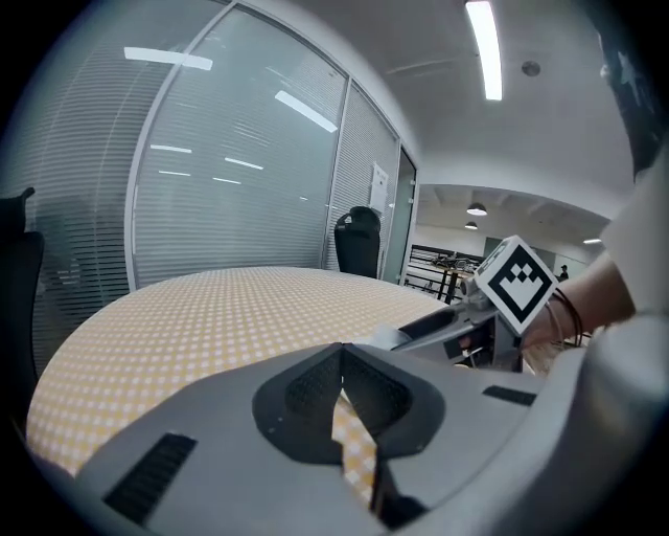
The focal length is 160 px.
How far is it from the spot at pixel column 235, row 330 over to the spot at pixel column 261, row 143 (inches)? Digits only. 34.0
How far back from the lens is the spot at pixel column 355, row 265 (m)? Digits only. 0.923
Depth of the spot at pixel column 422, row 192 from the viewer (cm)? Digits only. 285.5
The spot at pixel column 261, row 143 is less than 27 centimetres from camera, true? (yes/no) no
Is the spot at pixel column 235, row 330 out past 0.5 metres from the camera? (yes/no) no
